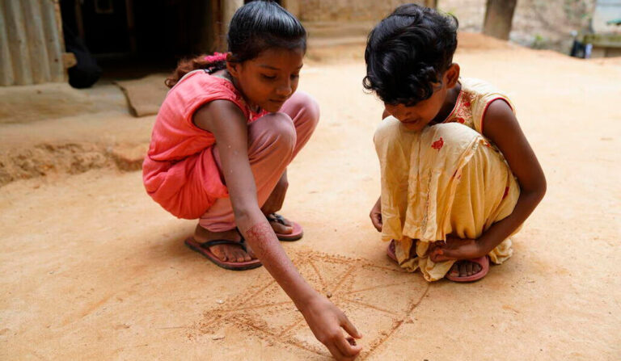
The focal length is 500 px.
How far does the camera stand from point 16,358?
1371 mm

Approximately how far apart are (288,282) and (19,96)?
320cm

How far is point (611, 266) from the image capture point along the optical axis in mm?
1732

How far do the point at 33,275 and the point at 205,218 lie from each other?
65 centimetres

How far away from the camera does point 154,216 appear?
242cm

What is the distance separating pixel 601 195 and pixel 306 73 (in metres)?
3.50

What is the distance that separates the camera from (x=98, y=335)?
4.81 ft

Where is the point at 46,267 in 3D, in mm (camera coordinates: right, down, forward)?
(-1008, 333, 1894)

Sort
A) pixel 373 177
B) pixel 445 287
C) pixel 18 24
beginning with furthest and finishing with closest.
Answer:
1. pixel 18 24
2. pixel 373 177
3. pixel 445 287

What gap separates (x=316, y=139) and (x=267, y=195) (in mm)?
1666

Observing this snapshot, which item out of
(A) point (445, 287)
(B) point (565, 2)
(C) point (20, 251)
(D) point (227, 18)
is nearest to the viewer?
(A) point (445, 287)

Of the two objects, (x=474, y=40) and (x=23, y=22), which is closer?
(x=23, y=22)

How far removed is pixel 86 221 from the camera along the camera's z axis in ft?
7.75

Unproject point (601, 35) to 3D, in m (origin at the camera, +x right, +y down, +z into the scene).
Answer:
(6.65, -3.33, 11.34)

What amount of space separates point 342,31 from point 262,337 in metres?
6.47

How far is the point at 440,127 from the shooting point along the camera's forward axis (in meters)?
1.57

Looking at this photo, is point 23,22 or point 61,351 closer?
point 61,351

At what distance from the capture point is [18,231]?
88.8 inches

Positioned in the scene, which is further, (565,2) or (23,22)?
(565,2)

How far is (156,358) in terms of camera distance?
1.35 m

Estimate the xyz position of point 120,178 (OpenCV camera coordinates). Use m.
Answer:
(-1.14, -0.01, 2.96)

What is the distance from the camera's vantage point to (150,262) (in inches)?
76.1

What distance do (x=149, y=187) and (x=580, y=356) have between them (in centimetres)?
153
